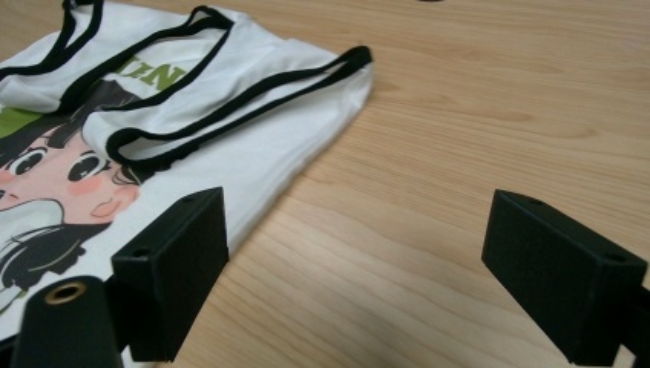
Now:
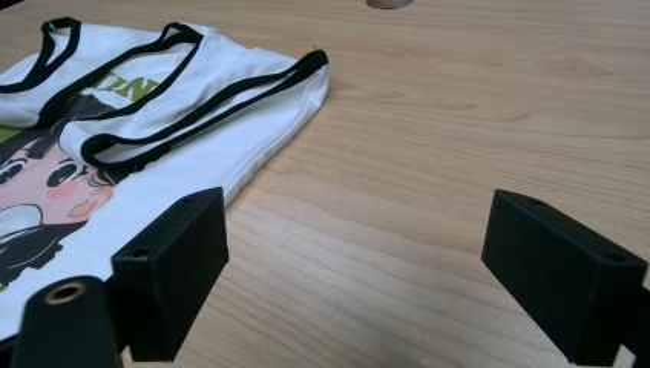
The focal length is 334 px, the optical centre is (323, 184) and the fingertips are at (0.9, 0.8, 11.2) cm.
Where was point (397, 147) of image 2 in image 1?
[448, 161]
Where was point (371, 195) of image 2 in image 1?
[419, 213]
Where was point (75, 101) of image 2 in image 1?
[98, 87]
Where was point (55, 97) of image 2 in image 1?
[77, 82]
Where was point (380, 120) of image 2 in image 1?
[429, 128]
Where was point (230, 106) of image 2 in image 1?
[264, 103]
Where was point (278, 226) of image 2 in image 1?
[318, 243]
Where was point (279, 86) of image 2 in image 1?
[319, 83]
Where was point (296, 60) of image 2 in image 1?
[336, 55]
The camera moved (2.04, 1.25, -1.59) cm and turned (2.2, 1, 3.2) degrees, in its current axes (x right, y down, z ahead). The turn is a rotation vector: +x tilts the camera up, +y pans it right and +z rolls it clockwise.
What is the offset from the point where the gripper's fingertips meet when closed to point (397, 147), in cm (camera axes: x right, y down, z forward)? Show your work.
In image 1: (448, 161)
Lens distortion: small
Without the rotation = (448, 161) rotated by (-2.2, -1, -3.2) degrees = (440, 167)
Shift in x = 440 - 397 = 43 px
Pixels from centre = 440 - 323 = 117 px
Depth = (focal length * move right - pixels from centre * move ahead) / shift = (334 * 2.04 - 117 * (-1.59)) / 43 = (681.36 - (-186.03)) / 43 = 867.39 / 43 = 20.2 cm
Right of the camera = (x - centre x) * depth / focal length = (397 - 323) * 20.2 / 334 = 4.5 cm
Down from the camera = (y - centre y) * depth / focal length = (147 - 184) * 20.2 / 334 = -2.2 cm
From the fingertips = (right, down, depth) - fingertips = (4.5, -2.2, 20.2) - (0.9, 0.8, 11.2) = (3.6, -3.0, 9.0) cm
Between the fingers? no
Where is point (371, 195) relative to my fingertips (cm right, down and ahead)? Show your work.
In image 1: (419, 213)
Lens distortion: small
Without the rotation = (419, 213) rotated by (-2.2, -1, -3.2) degrees = (415, 221)
Shift in x = 415 - 371 = 44 px
Pixels from centre = 415 - 323 = 92 px
Depth = (focal length * move right - pixels from centre * move ahead) / shift = (334 * 2.04 - 92 * (-1.59)) / 44 = (681.36 - (-146.28)) / 44 = 827.64 / 44 = 18.8 cm
Right of the camera = (x - centre x) * depth / focal length = (371 - 323) * 18.8 / 334 = 2.7 cm
Down from the camera = (y - centre y) * depth / focal length = (195 - 184) * 18.8 / 334 = 0.6 cm
From the fingertips = (right, down, depth) - fingertips = (2.7, 0.6, 18.8) - (0.9, 0.8, 11.2) = (1.8, -0.2, 7.6) cm
Between the fingers? no
